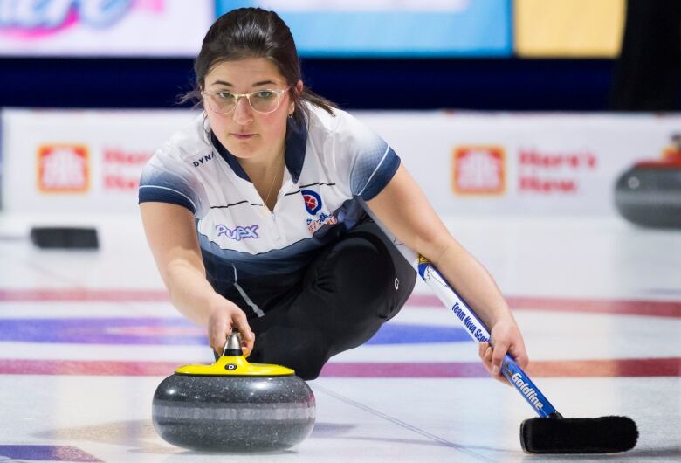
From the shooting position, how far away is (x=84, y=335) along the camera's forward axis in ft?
29.3

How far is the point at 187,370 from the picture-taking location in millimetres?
5000

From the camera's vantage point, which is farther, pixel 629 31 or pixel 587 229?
pixel 629 31

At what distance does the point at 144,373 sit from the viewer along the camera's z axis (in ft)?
24.0

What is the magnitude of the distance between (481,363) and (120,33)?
54.3 ft

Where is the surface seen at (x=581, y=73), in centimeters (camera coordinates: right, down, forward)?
(244, -160, 2677)

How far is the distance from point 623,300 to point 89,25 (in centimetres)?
1333

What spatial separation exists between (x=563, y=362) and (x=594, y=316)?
2.34m

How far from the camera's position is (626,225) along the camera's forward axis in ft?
66.3

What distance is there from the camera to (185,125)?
598 cm

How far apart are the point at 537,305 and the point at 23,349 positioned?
343 cm

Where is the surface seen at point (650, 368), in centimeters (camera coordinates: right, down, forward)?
(90, 39, 762)

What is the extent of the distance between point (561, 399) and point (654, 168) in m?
12.4

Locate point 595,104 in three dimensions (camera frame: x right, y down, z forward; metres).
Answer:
(2.63, -1.31, 27.19)

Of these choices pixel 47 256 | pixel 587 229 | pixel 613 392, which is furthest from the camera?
pixel 587 229

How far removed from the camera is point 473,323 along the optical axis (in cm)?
550

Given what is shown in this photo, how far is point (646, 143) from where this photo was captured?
67.9 feet

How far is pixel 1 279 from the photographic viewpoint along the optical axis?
1248cm

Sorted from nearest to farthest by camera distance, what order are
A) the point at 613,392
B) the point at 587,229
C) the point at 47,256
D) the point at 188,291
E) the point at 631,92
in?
the point at 188,291, the point at 613,392, the point at 47,256, the point at 587,229, the point at 631,92

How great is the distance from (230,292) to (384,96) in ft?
66.9

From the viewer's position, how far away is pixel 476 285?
5633 mm

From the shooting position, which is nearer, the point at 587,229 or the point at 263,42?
the point at 263,42

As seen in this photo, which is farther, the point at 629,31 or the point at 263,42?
the point at 629,31
